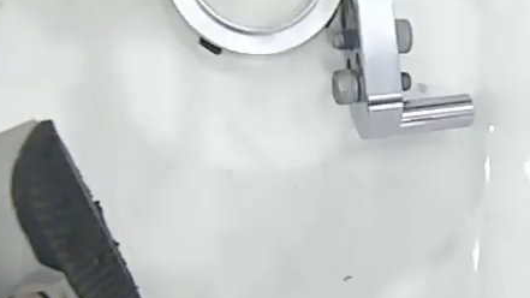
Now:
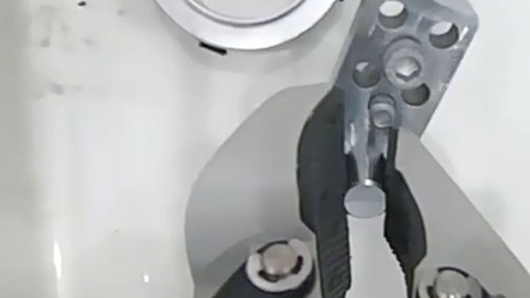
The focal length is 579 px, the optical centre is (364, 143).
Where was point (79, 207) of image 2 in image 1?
out of view
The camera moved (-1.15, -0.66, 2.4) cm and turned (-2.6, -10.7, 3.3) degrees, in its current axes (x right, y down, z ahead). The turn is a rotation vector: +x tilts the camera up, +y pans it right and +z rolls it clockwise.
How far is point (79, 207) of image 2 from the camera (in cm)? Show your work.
In image 1: out of view, so can't triangulate
Depth by eye ≈ 14.5 cm
